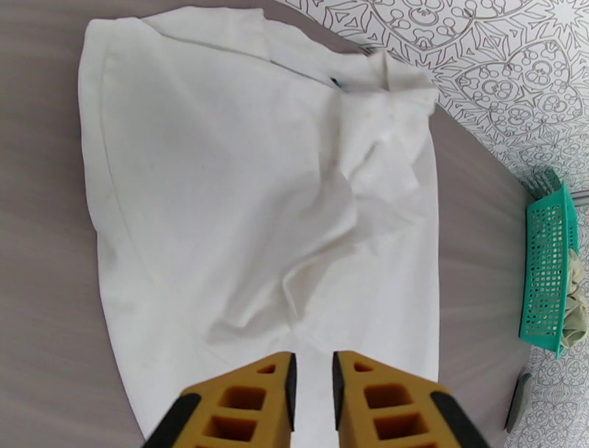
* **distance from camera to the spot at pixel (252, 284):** 7in
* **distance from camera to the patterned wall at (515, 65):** 10in
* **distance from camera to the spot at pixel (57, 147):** 5in
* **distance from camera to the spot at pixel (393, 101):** 11in
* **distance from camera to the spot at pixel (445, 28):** 9in
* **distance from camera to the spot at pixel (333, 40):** 10in
